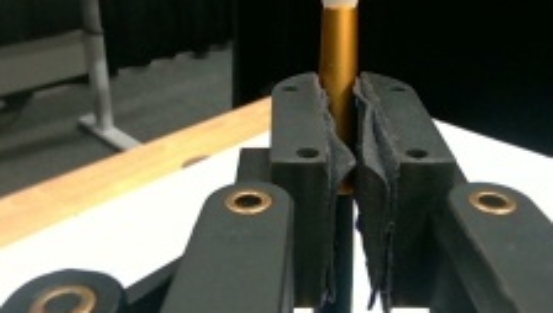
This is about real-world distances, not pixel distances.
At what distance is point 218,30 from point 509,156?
94.64 inches

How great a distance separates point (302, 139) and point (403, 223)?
0.021 m

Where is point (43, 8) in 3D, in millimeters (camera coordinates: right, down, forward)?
(-884, -564, 2059)

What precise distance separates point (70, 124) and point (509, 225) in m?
2.148

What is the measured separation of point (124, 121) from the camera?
2103mm

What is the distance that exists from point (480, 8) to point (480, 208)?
1147 mm

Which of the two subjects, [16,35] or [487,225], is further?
[16,35]

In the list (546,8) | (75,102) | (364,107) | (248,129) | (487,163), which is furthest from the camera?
(75,102)

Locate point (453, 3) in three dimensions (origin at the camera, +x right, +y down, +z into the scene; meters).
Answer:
(0.390, -0.337, 1.154)

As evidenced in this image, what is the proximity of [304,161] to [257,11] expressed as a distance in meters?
1.519

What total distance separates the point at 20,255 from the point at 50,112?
189.8 cm

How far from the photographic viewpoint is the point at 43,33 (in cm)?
208.9

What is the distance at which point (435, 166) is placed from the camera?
3.22 inches

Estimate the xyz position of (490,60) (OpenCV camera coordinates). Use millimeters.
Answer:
(450, -203, 1102)

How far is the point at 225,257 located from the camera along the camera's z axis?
6.5 cm

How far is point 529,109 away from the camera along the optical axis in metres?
1.051

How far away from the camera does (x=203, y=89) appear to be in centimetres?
242.2

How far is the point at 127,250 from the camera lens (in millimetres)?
414

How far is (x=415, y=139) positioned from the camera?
3.49 inches

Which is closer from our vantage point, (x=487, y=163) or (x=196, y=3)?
(x=487, y=163)

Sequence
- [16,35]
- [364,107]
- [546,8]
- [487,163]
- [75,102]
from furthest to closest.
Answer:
[75,102], [16,35], [546,8], [487,163], [364,107]

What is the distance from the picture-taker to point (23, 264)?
1.301 ft

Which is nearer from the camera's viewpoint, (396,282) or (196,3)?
(396,282)
